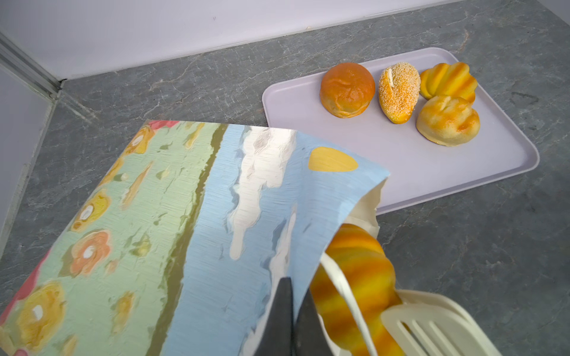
As seen in the photo, from the gripper the bun is off to the right.
The translation of the bun @ (347, 89) that puts it where the oval roll @ (398, 90) is, in camera coordinates, is 79 millimetres right, 5 millimetres down and 6 millimetres back.
